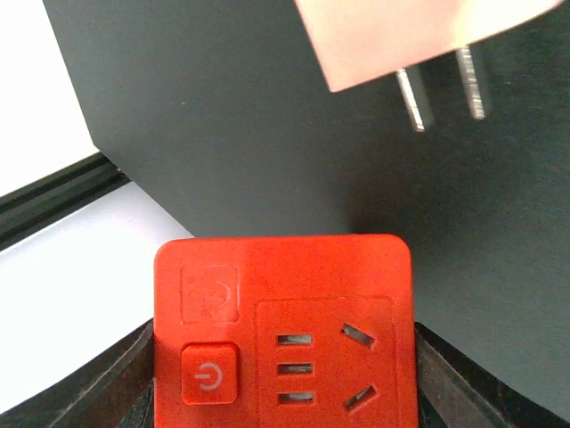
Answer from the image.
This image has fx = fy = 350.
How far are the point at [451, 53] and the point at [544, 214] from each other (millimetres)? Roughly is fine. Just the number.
45
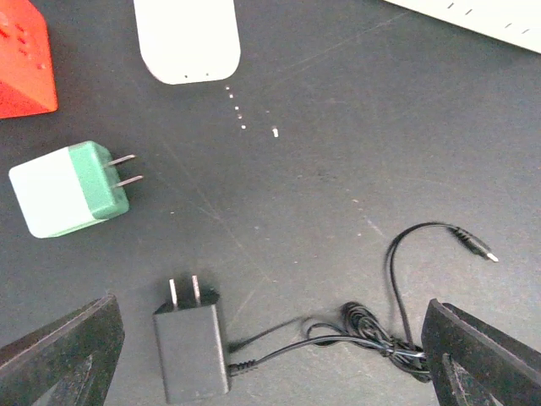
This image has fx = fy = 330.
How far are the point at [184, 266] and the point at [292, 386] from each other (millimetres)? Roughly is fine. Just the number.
101
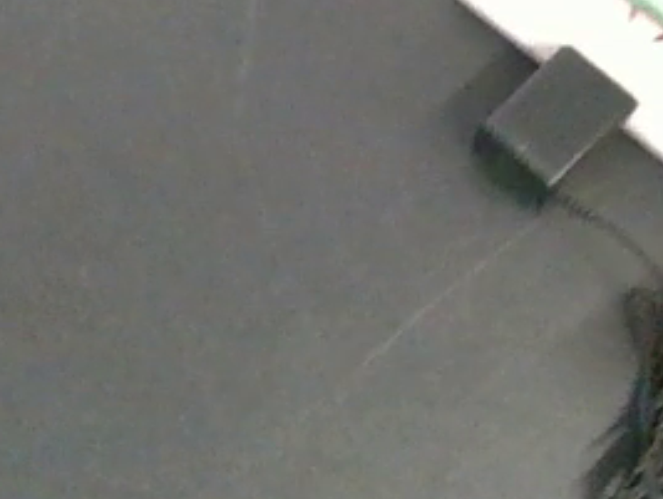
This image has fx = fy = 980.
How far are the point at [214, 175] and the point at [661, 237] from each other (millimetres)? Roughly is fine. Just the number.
167
